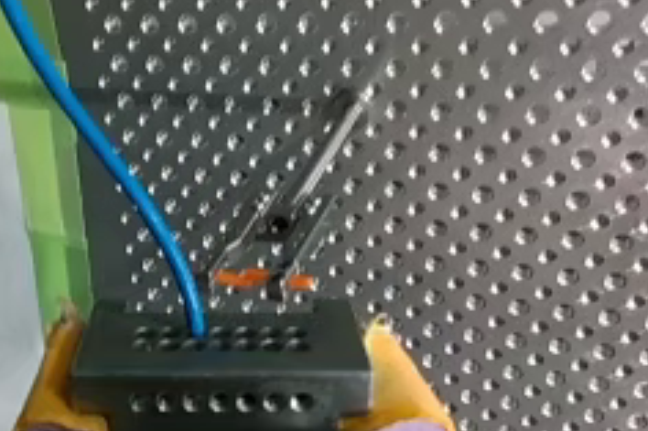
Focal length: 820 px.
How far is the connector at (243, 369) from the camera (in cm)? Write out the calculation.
Real size ~ 4.1 cm
Edges: (72, 369), (369, 369)
Size in the image = 369 - 72 = 297 px
Distance from the camera = focal length * real size / size in the image = 820 * 4.1 / 297 = 11.3 cm
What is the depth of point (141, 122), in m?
0.435
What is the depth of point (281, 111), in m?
0.404
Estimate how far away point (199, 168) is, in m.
0.435
